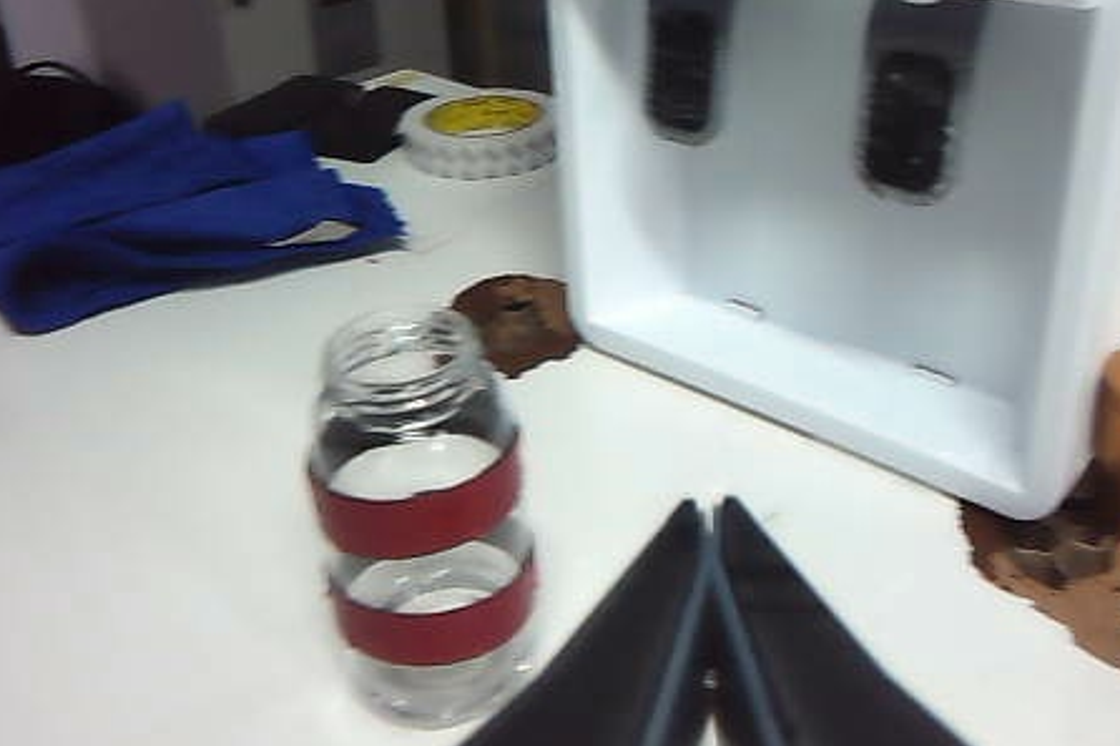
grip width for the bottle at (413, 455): 5cm.
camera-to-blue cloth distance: 64cm.
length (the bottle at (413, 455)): 13cm.
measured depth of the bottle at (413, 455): 32cm.
